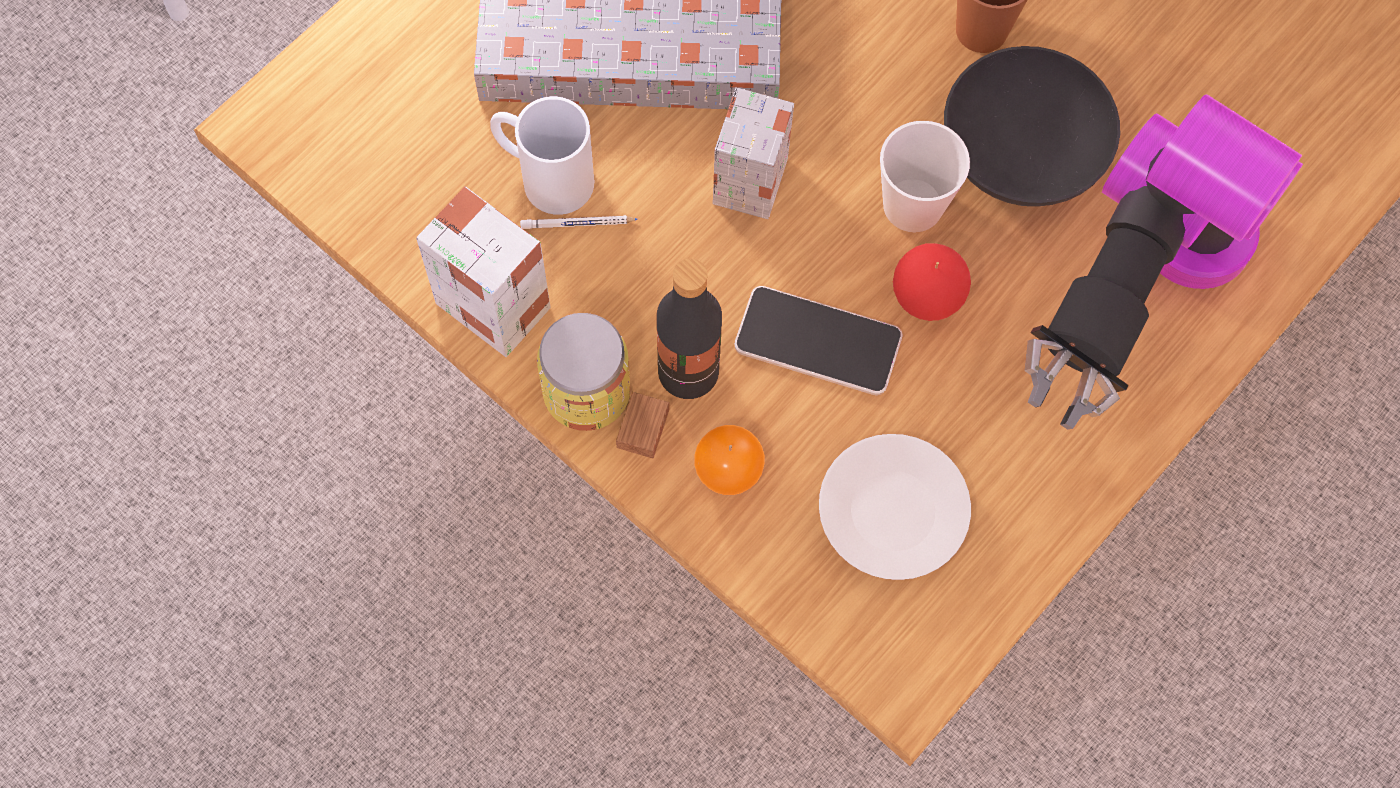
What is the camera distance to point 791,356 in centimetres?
186.9

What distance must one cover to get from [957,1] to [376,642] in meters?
1.080

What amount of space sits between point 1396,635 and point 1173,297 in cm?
77.8

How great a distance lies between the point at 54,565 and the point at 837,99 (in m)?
1.191

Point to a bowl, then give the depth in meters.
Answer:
(1033, 125), 1.966 meters

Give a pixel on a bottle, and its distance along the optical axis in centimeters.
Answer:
[689,333], 171.8 centimeters

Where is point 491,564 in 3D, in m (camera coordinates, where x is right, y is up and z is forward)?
(-0.267, -0.218, 2.446)

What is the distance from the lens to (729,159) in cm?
183.3

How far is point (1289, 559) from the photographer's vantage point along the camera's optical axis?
2460mm

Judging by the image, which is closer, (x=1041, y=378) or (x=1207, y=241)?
(x=1041, y=378)

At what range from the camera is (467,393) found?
8.290 feet

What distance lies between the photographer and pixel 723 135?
1830 millimetres

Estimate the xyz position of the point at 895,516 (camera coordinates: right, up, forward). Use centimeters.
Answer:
(18.6, -11.6, 181.8)

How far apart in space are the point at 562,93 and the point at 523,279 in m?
0.270

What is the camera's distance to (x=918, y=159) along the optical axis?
1912 mm

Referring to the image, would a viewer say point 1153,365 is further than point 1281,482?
No

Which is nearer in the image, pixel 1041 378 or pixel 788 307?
pixel 1041 378

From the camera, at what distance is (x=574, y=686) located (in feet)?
7.847

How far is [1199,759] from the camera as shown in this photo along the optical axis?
7.772 feet
